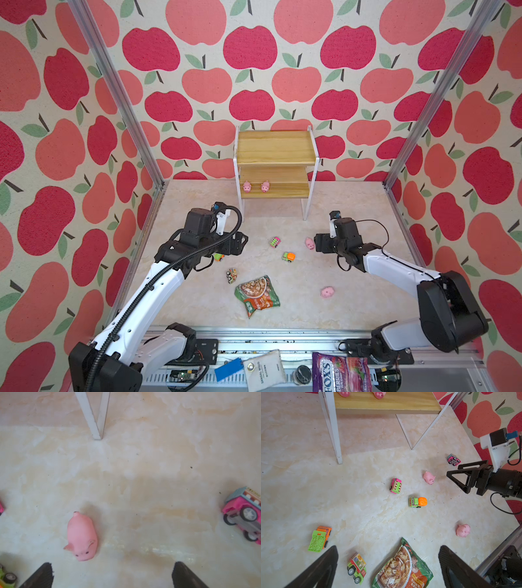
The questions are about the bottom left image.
<question>How far does the arm still need to advance before the fingertips are even with the tipped pink truck near (254, 517)?</question>
<answer>Still 1.8 in.</answer>
<question>In the left-right direction, how far is the tipped pink truck near (254, 517) from the fingers?</question>
<answer>Approximately 5.3 in to the right.</answer>
